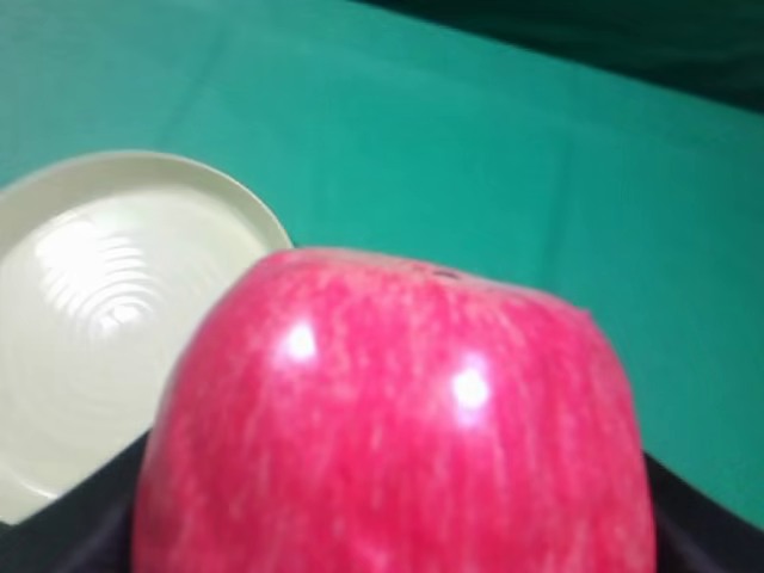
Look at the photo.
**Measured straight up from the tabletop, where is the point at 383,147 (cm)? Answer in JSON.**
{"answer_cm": 0.0}

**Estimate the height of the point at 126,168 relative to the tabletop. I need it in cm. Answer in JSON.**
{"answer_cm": 1.6}

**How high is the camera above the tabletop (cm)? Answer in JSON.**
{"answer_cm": 27.8}

